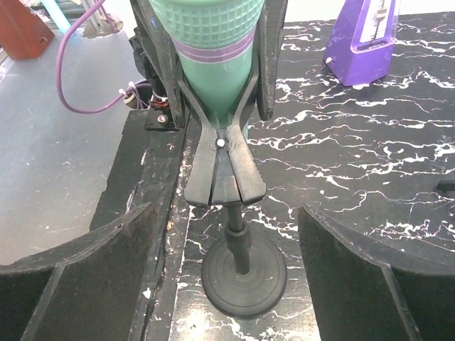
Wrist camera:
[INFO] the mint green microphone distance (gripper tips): 0.087 m
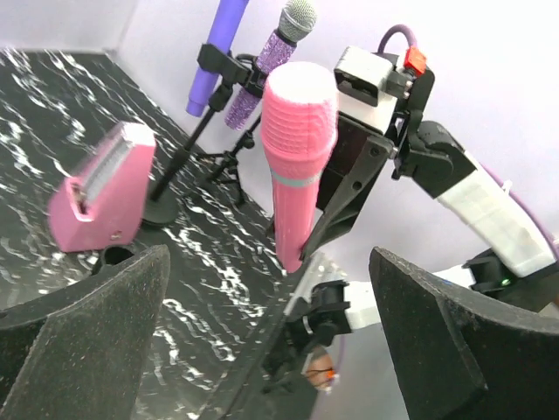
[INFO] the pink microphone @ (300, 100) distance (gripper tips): 0.078 m
